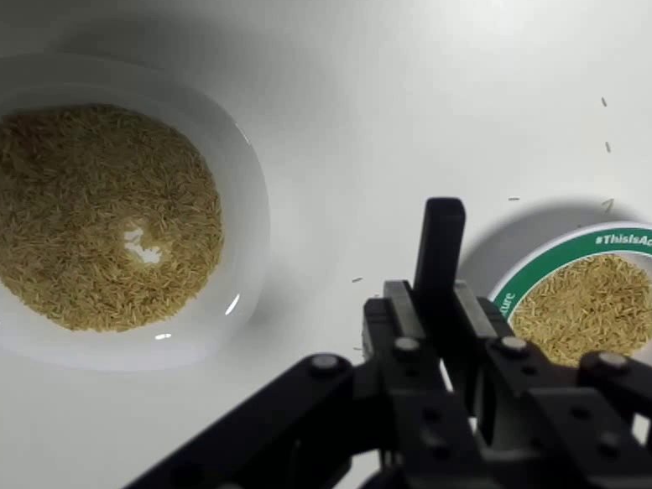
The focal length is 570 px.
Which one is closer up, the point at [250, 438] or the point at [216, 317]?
the point at [250, 438]
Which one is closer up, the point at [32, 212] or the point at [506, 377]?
the point at [506, 377]
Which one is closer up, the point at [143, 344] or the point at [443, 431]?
the point at [443, 431]
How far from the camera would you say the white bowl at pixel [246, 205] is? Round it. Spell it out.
fourteen inches
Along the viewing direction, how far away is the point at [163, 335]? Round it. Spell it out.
sixteen inches
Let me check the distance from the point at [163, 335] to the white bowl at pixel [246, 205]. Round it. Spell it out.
five inches
